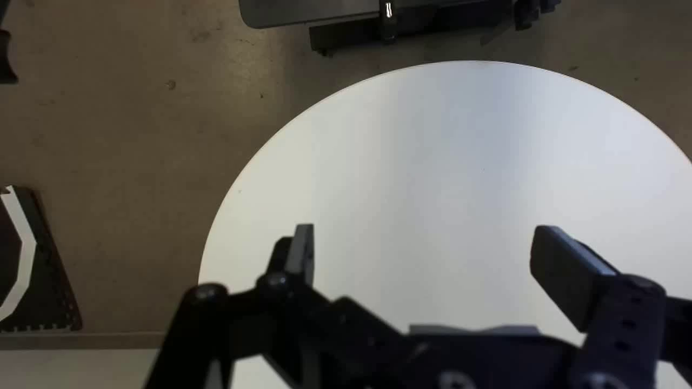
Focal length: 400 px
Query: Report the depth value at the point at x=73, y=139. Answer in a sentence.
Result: The point at x=73, y=139 is at a depth of 148.3 cm.
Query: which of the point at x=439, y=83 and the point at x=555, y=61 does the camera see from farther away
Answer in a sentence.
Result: When the point at x=439, y=83 and the point at x=555, y=61 are compared by camera distance, the farther is the point at x=555, y=61.
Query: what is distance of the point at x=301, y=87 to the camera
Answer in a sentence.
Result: Seen from the camera, the point at x=301, y=87 lies at a depth of 135.7 cm.
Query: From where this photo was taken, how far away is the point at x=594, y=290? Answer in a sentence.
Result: From the viewpoint of this photo, the point at x=594, y=290 is 12.4 cm away.
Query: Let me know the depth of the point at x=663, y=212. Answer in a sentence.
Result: Relative to the camera, the point at x=663, y=212 sits at a depth of 40.0 cm.
